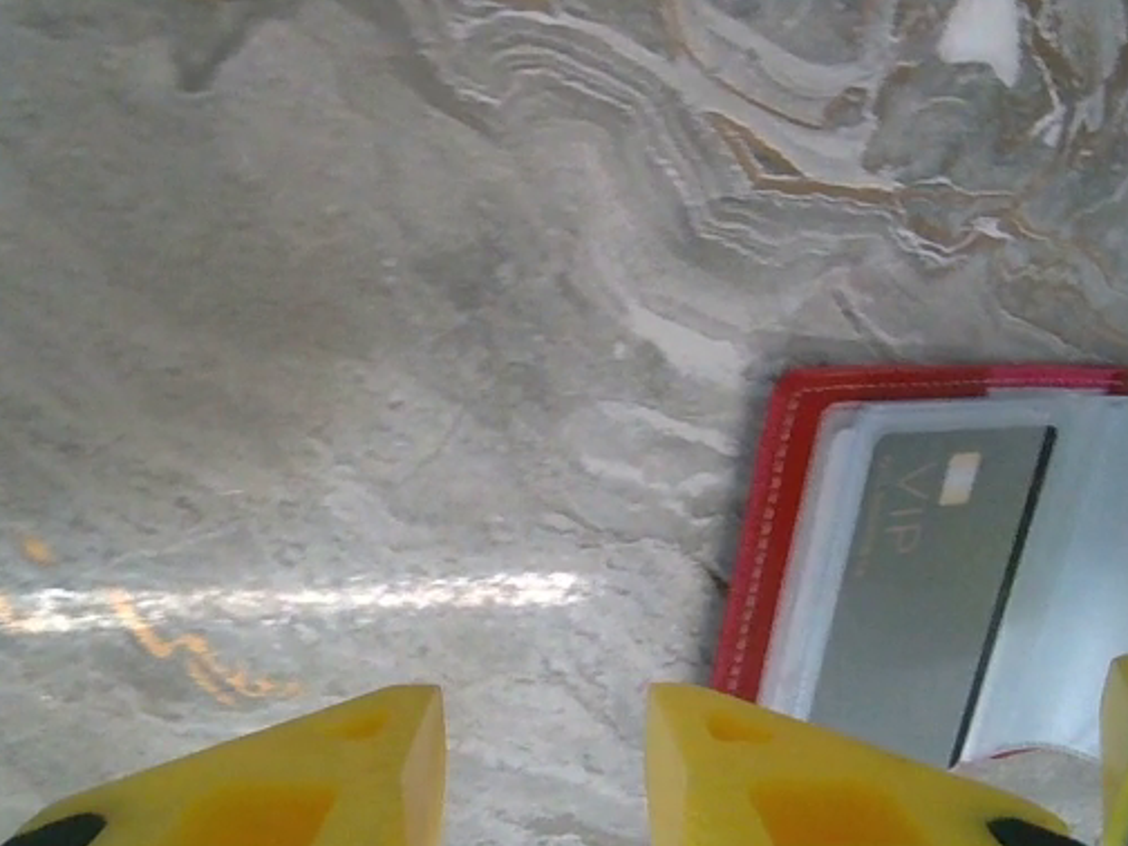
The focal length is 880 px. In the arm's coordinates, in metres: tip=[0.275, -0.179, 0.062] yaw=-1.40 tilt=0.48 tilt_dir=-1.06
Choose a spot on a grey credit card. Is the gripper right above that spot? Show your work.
Grey credit card: at (947, 506)
Where the gripper would land: (400, 545)
Error right in the image ≈ 0.114 m
Error up in the image ≈ -0.012 m, after correcting for the viewing angle (in raw pixels, the point is above the landing spot)
Image right, in the arm's axes = (cos(yaw), sin(yaw)) = (cos(-1.40), sin(-1.40)) = (0.170, -0.985)
Image up, in the arm's axes = (-sin(yaw), cos(yaw)) = (0.985, 0.170)
Move = error right · image right + error up · image up = 0.114 · (0.170, -0.985) + (-0.012) · (0.985, 0.170) = (0.008, -0.114) m
Target = tip + move = (0.275, -0.179) + (0.008, -0.114) = (0.283, -0.293) m
Length of the move = √(0.008² + (-0.114)²) = 0.114 m
Lined up (within 0.02 m)? 0.114 ≥ 0.02, so no
